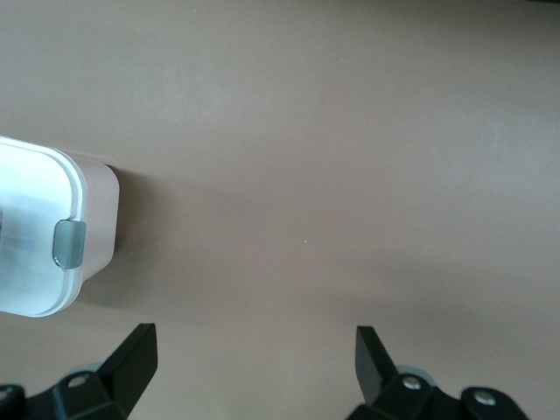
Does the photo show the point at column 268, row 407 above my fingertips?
No.
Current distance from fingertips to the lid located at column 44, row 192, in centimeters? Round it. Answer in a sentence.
Right now, the lid located at column 44, row 192 is 42 centimeters from the gripper tips.
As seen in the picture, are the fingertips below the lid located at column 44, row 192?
Yes.
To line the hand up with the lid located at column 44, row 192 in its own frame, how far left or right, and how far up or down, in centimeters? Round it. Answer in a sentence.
The sideways and vertical offset from the gripper's axis to the lid located at column 44, row 192 is 30 centimeters to the left and 5 centimeters up.
